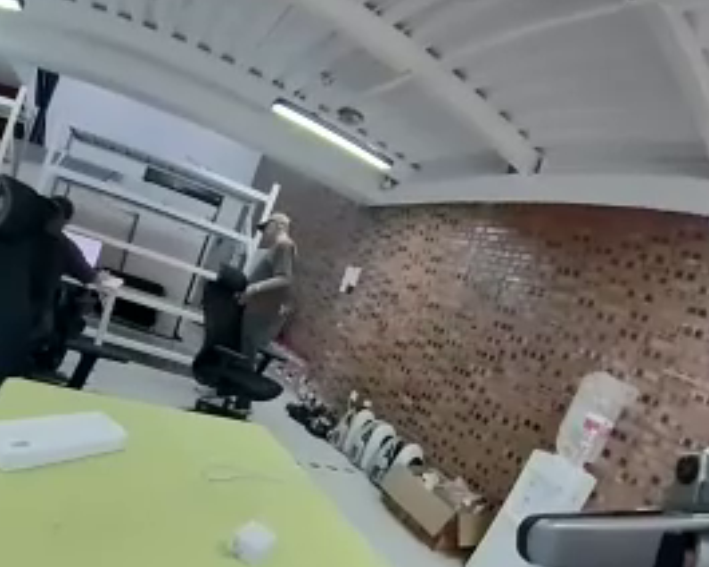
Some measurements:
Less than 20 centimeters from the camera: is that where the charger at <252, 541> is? no
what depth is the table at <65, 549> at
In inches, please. Depth: 11.1 inches.
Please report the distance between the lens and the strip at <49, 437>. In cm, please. The camera is 41.7 centimeters from the strip at <49, 437>.
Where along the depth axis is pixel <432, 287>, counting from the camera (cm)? 371.3 centimeters or so.
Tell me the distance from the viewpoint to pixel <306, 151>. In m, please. 4.423 meters from the camera.
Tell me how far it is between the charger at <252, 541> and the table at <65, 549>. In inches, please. It's about 9.0 inches.
